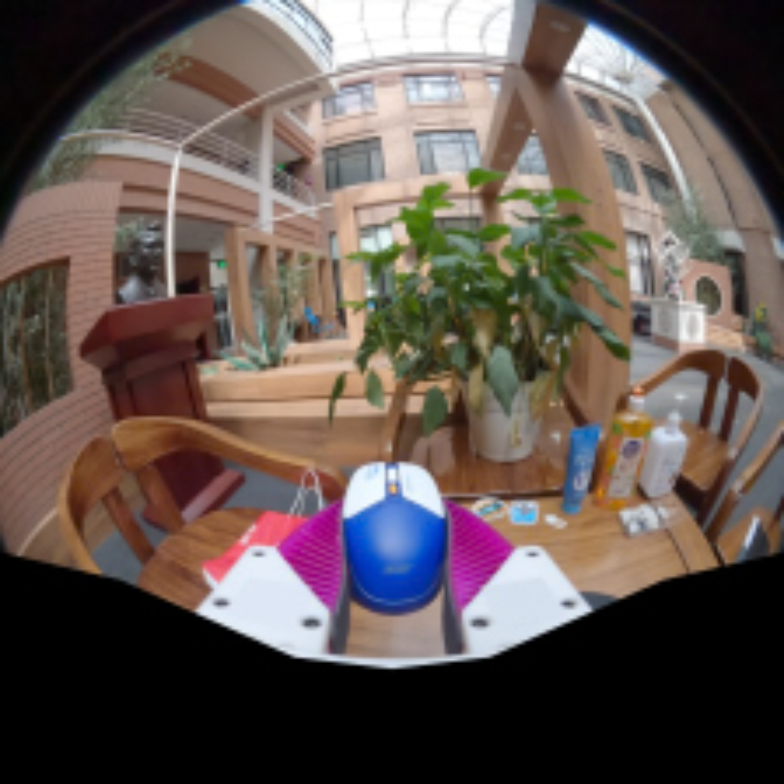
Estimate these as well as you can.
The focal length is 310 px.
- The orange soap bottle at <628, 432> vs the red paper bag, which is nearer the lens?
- the orange soap bottle
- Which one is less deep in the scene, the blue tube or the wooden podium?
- the blue tube
